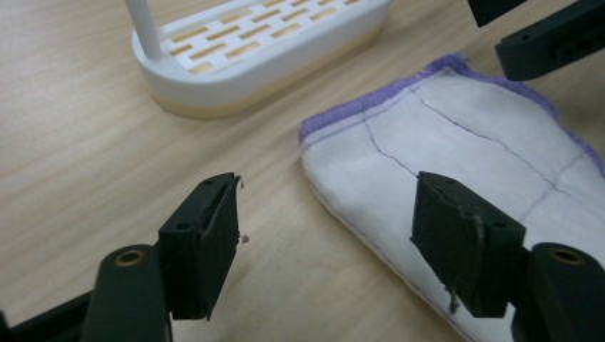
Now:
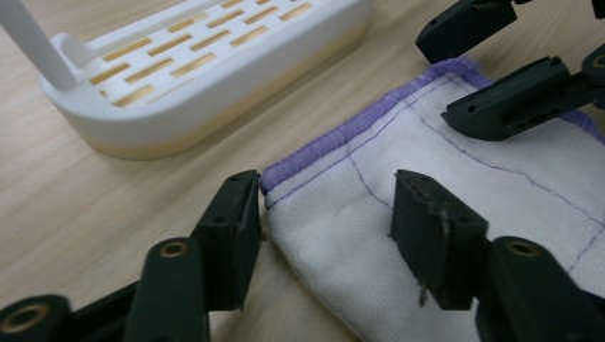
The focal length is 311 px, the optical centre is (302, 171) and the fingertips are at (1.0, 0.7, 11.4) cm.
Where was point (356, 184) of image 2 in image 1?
[368, 141]
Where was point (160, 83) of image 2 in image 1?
[217, 61]
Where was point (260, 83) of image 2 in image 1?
[294, 67]
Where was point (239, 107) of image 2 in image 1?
[276, 85]
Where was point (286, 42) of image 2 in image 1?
[315, 37]
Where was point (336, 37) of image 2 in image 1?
[354, 37]
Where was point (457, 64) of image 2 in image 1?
[452, 58]
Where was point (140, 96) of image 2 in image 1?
[203, 69]
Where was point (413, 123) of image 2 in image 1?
[415, 103]
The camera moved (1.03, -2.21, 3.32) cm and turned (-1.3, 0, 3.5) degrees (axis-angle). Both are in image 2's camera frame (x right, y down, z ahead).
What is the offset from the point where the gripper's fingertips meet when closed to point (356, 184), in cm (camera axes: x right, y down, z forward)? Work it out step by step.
Same point in image 1: (368, 141)
Lens distortion: small
Corrected for the turn = (368, 141) rotated by (1.3, 0, -3.5) degrees = (366, 130)
Shift in y = 130 - 184 = -54 px
Pixels from centre = 130 - 171 = -41 px
Depth = (focal length × move down - pixels from centre × move ahead) / shift = (311 × (-2.21) - (-41) × 3.32) / (-54) = (-687.31 - (-136.12)) / (-54) = -551.19 / (-54) = 10.2 cm
Right of the camera = (x - centre x) × depth / focal length = (356 - 302) × 10.2 / 311 = 1.8 cm
Down from the camera = (y - centre y) × depth / focal length = (184 - 171) × 10.2 / 311 = 0.4 cm
Offset = (right, down, depth) - fingertips = (1.8, 0.4, 10.2) - (1.0, 0.7, 11.4) = (0.8, -0.3, -1.2) cm
Between the fingers? yes
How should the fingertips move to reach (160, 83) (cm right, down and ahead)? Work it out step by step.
Same point in image 1: (217, 61)
Lens distortion: small
Corrected for the turn = (217, 61) rotated by (1.3, 0, -3.5) degrees = (209, 58)
Shift in x = 209 - 160 = 49 px
Pixels from centre = 209 - 302 = -93 px
Depth = (focal length × move right - pixels from centre × move ahead) / shift = (311 × 1.03 - (-93) × 3.32) / 49 = (320.33 - (-308.76)) / 49 = 629.09 / 49 = 12.8 cm
Right of the camera = (x - centre x) × depth / focal length = (160 - 302) × 12.8 / 311 = -5.8 cm
Down from the camera = (y - centre y) × depth / focal length = (83 - 171) × 12.8 / 311 = -3.6 cm
Offset = (right, down, depth) - fingertips = (-5.8, -3.6, 12.8) - (1.0, 0.7, 11.4) = (-6.8, -4.3, 1.4) cm
Between the fingers? no
